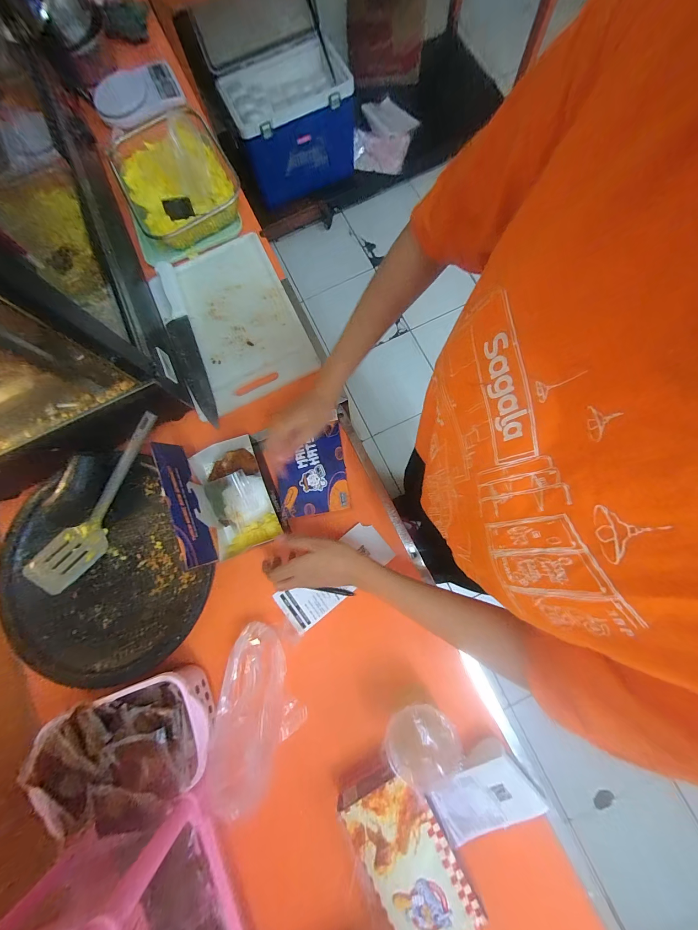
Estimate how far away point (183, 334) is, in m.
0.589
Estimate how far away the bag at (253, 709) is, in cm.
46.0
